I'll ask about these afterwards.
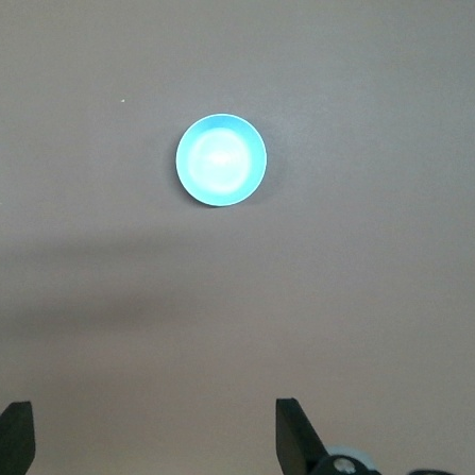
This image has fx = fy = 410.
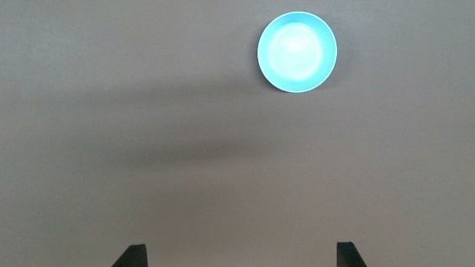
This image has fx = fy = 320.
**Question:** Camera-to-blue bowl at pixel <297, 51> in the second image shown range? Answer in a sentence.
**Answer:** The distance from the camera to the blue bowl at pixel <297, 51> in the second image shown comes out to 20.6 inches.

